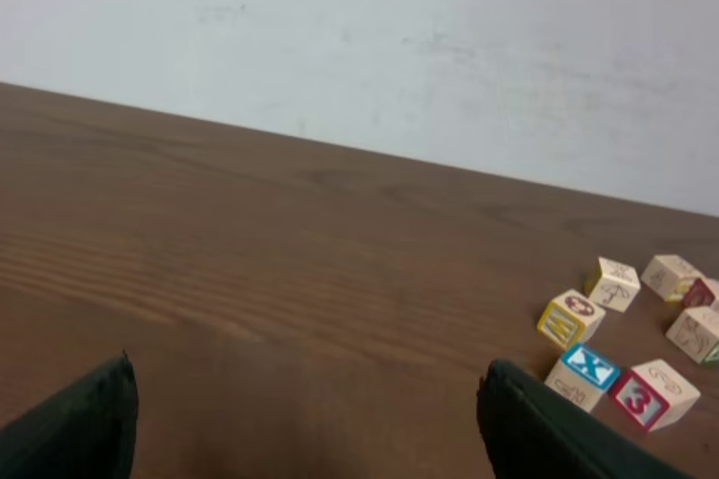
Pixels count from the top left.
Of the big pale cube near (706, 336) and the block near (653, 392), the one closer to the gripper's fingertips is the block.
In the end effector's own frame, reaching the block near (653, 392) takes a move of 21.3 cm to the right, 15.7 cm down and 14.6 cm forward.
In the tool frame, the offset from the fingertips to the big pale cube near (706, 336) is 29.7 cm to the right, 16.7 cm down and 21.0 cm forward.
